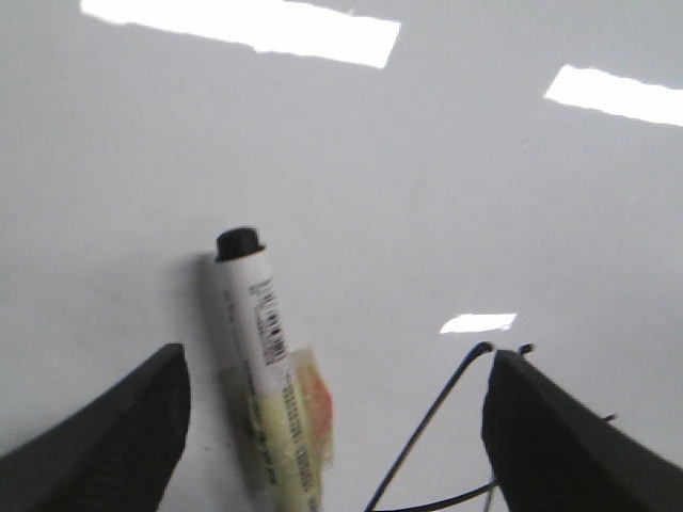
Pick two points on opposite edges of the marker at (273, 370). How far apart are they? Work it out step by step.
True size: about 1.6 cm
Endpoints: (245, 378), (294, 365)
Size in the image = sqrt((294 - 245)^2 + (378 - 365)^2) = 51 px
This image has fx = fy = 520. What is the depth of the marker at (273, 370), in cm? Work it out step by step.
Distance = focal length * true size / size in the image = 520 * 1.6 / 51 = 16.3 cm
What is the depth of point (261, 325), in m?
0.161
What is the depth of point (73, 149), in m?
0.159
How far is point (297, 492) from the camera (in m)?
0.172
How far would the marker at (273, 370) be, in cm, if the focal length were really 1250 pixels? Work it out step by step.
Distance = focal length * true size / size in the image = 1250 * 1.6 / 51 = 39.2 cm
